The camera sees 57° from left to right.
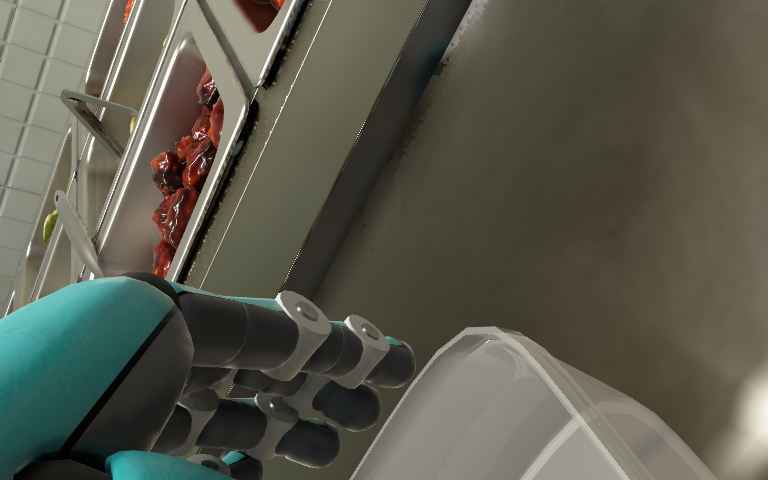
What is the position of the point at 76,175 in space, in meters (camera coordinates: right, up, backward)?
(-0.439, 0.092, -1.015)

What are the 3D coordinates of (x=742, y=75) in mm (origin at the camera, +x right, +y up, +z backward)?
(86, 40, -171)

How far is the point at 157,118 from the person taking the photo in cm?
64.6

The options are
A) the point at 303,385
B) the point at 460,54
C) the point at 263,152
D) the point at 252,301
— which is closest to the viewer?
the point at 252,301

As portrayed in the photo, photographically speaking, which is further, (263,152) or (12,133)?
(12,133)

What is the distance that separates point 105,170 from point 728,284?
0.88m

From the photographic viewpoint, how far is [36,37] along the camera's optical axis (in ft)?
5.95

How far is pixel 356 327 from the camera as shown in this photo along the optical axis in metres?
0.12

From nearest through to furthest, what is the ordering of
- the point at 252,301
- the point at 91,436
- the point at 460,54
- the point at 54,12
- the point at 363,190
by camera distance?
the point at 91,436
the point at 252,301
the point at 460,54
the point at 363,190
the point at 54,12

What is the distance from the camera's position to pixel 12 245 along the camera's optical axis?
2085 mm

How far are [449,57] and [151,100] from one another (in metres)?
0.45

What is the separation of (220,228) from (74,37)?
167.3 cm

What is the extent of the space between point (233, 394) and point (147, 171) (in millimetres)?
375

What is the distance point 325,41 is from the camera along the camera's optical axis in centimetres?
35.6

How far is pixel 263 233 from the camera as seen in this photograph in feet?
1.19

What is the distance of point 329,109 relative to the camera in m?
0.33

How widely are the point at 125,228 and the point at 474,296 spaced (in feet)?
1.76

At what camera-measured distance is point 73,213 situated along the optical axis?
2.433ft

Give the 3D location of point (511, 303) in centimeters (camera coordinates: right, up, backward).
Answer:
(3.9, -2.0, -21.9)

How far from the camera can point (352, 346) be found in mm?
119

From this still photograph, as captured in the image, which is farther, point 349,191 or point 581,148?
point 349,191

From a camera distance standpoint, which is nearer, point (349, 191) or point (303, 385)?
point (303, 385)

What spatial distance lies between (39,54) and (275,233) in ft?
5.83
